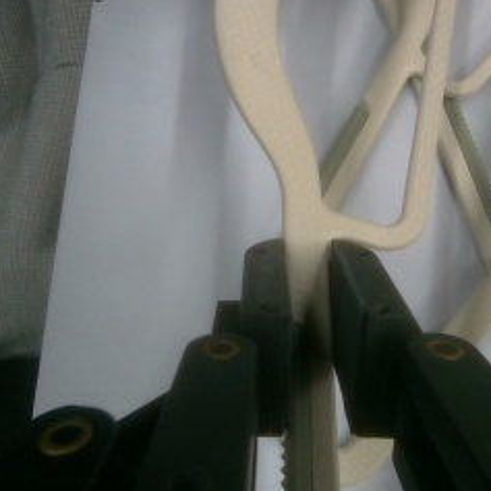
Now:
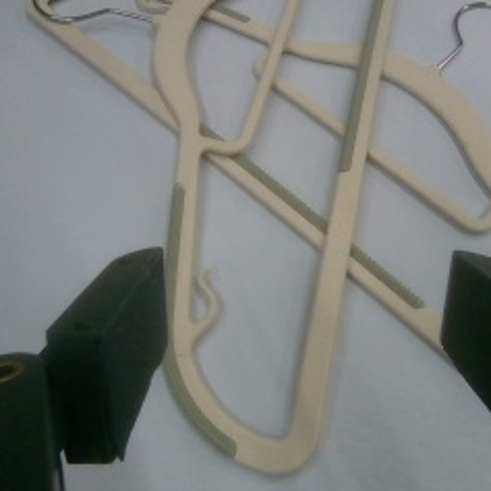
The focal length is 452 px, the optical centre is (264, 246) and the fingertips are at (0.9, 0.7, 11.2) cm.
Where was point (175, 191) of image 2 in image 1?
[357, 110]
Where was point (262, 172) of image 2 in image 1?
[466, 130]
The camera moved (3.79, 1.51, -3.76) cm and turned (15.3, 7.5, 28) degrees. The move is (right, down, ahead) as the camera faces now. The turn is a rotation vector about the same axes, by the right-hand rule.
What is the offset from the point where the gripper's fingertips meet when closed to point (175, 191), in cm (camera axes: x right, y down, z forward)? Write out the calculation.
Same point in image 1: (357, 110)
Lens distortion: small
With the camera's turn undone = (357, 110) rotated by (-15.3, -7.5, -28) degrees = (254, 219)
Shift in x = 254 - 175 = 79 px
Pixels from centre = 254 - 264 = -10 px
Depth = (focal length * move right - pixels from centre * move ahead) / shift = (452 * 3.79 - (-10) * (-3.76)) / 79 = (1713.08 - 37.6) / 79 = 1675.48 / 79 = 21.2 cm
Right of the camera = (x - centre x) * depth / focal length = (175 - 264) * 21.2 / 452 = -4.2 cm
Down from the camera = (y - centre y) * depth / focal length = (191 - 246) * 21.2 / 452 = -2.6 cm
From the fingertips = (right, down, depth) - fingertips = (-4.2, -2.6, 21.2) - (0.9, 0.7, 11.2) = (-5.1, -3.3, 10.0) cm
Would closing now pinch that exact spot? no
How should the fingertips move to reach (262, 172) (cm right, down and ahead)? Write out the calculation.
Same point in image 1: (466, 130)
Lens distortion: small
With the camera's turn undone = (466, 130) rotated by (-15.3, -7.5, -28) degrees = (350, 191)
Shift in x = 350 - 262 = 88 px
Pixels from centre = 350 - 264 = 86 px
Depth = (focal length * move right - pixels from centre * move ahead) / shift = (452 * 3.79 - 86 * (-3.76)) / 88 = (1713.08 - (-323.36)) / 88 = 2036.44 / 88 = 23.1 cm
Right of the camera = (x - centre x) * depth / focal length = (262 - 264) * 23.1 / 452 = -0.1 cm
Down from the camera = (y - centre y) * depth / focal length = (172 - 246) * 23.1 / 452 = -3.8 cm
From the fingertips = (right, down, depth) - fingertips = (-0.1, -3.8, 23.1) - (0.9, 0.7, 11.2) = (-1.0, -4.5, 11.9) cm
Would closing now pinch that exact spot? no
